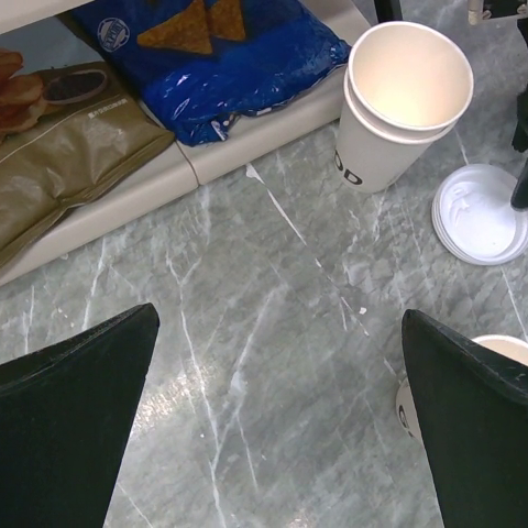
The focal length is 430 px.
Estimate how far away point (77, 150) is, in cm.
32.3
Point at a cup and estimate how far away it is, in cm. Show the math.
Location: (409, 81)
Opposite edges: (397, 178), (415, 24)
Apparent size = sqrt((415 - 397)^2 + (178 - 24)^2) = 155 px
True size ≈ 11.4 cm
Distance from the camera = focal length * true size / apparent size = 430 * 11.4 / 155 = 31.6 cm
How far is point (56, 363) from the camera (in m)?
0.09
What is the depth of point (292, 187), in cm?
39.8
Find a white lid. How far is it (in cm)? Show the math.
Location: (477, 224)
Opposite edges: (456, 170), (507, 260)
Apparent size = sqrt((507 - 456)^2 + (260 - 170)^2) = 103 px
True size ≈ 9.2 cm
Distance from the camera = focal length * true size / apparent size = 430 * 9.2 / 103 = 38.4 cm
